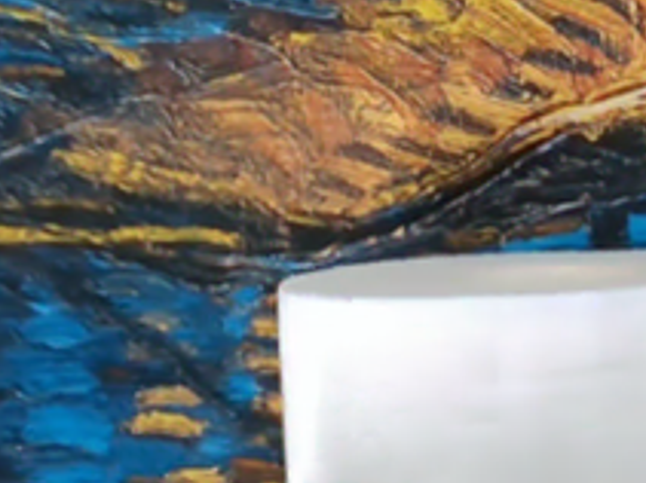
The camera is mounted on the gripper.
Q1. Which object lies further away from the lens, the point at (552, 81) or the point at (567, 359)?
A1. the point at (552, 81)

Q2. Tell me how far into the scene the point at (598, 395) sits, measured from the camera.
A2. 9 inches

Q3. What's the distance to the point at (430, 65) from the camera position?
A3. 13 inches

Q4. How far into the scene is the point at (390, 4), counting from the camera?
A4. 13 inches

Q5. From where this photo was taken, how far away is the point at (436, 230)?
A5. 14 inches

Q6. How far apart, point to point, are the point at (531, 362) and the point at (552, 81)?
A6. 5 inches

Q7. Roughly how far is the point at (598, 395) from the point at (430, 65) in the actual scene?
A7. 5 inches

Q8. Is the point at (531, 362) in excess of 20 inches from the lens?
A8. no

